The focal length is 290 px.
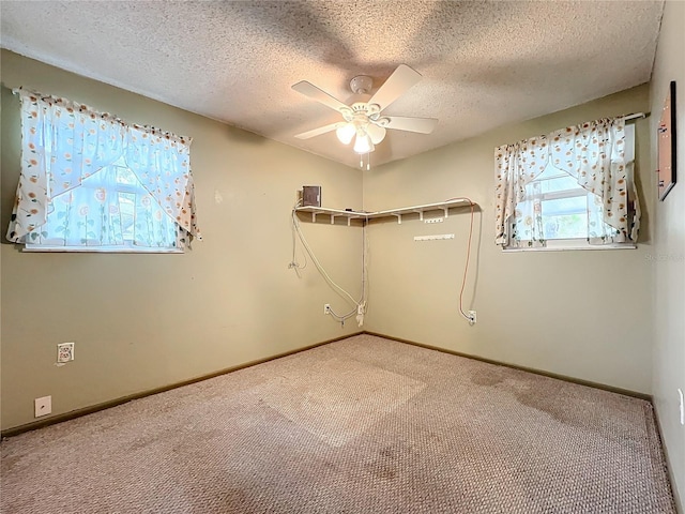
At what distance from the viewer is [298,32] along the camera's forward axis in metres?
1.69

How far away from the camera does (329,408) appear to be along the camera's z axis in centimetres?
215

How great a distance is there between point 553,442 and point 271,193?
10.1ft

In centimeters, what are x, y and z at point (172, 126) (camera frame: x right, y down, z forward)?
(-144, -111, 251)

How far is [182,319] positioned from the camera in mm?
2549

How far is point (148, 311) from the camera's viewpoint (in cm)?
236

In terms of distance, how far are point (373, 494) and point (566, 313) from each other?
227cm

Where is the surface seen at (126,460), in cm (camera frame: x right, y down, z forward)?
(-117, 110, 159)

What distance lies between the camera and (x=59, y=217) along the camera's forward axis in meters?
1.97

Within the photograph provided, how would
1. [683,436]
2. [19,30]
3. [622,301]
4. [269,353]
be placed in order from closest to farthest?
[683,436] → [19,30] → [622,301] → [269,353]

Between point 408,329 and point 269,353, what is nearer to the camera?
point 269,353

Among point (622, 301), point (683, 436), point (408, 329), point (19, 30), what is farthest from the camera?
point (408, 329)

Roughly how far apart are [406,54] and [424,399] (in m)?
2.42

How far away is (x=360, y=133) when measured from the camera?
218cm

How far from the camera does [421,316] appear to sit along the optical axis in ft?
11.9

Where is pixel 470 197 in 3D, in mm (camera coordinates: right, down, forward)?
(1388, -645, 3195)

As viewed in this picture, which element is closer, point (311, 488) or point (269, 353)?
point (311, 488)

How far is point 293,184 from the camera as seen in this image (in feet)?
11.3

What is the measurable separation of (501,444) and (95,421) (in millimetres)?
2591

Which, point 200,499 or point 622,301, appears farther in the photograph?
point 622,301

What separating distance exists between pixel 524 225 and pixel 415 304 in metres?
1.49

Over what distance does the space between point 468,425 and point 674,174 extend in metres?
1.71

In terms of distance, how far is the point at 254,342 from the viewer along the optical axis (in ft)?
10.00
